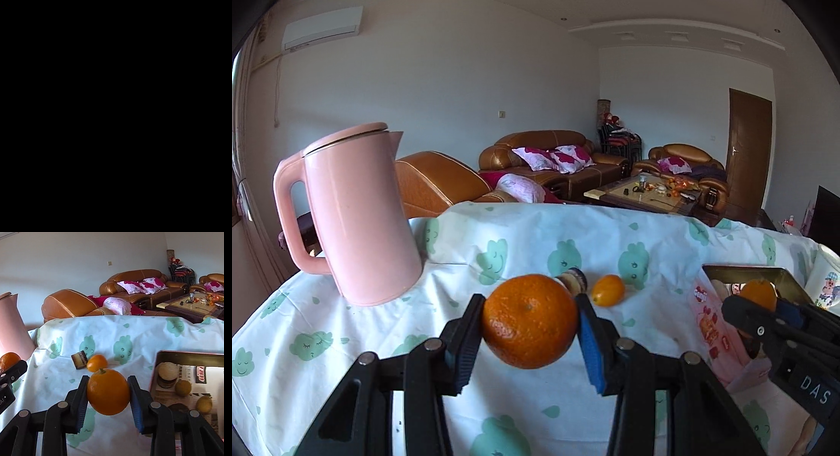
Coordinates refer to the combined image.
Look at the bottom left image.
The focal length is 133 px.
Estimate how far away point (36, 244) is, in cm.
154.4
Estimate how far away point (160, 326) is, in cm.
26.3
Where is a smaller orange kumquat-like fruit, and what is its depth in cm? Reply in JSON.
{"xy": [96, 362], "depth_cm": 25.2}
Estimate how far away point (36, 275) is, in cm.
178.7
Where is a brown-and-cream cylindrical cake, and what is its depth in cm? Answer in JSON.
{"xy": [168, 372], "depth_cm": 18.5}
